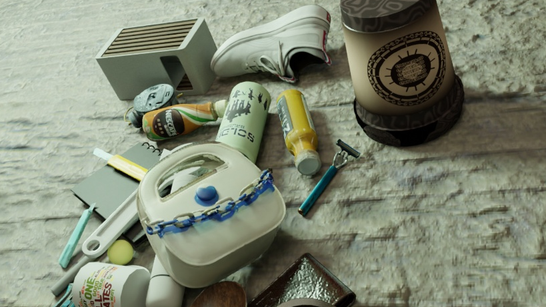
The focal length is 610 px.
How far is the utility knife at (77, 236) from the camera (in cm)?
102.8
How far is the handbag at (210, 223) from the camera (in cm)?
87.1
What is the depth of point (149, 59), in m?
1.259
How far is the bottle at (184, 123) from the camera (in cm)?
116.2
